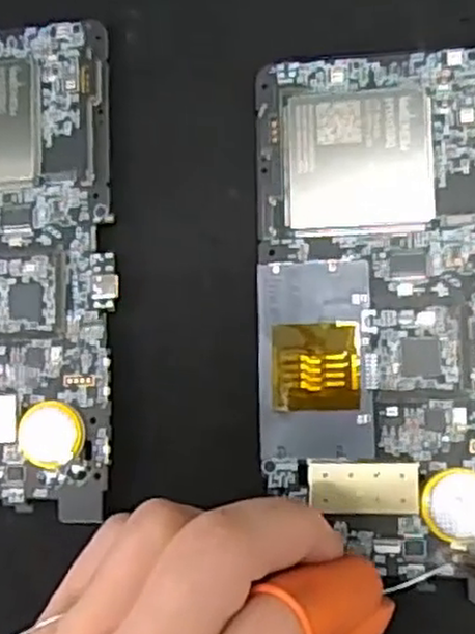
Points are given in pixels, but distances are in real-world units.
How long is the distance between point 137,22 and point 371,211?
96 mm

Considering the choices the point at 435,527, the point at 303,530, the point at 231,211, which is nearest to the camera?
the point at 303,530

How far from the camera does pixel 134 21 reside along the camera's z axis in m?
0.25

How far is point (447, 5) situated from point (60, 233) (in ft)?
0.44

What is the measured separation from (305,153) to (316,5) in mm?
48

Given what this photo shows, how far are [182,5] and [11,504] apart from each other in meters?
0.16

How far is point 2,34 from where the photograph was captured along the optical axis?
24.5 centimetres

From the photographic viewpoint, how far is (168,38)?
0.24m

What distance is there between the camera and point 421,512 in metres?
0.21

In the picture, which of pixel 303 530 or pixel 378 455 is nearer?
pixel 303 530

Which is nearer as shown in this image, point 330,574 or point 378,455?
point 330,574

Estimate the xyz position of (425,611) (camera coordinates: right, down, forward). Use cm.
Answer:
(5.4, 8.5, 22.0)

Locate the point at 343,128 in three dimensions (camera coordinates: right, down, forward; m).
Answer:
(0.031, -0.055, 0.228)

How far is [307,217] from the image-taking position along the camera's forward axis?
227 millimetres

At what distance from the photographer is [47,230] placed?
0.24 meters

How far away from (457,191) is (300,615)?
5.01 inches

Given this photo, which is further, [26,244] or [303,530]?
[26,244]

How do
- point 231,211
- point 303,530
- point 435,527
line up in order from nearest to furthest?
1. point 303,530
2. point 435,527
3. point 231,211

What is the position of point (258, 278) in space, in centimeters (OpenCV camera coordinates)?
(0.6, -1.1, 22.4)

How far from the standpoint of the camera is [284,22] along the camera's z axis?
0.788ft

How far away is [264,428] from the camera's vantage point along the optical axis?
0.22 metres

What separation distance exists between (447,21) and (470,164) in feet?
0.14

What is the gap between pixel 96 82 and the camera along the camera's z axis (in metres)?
0.24
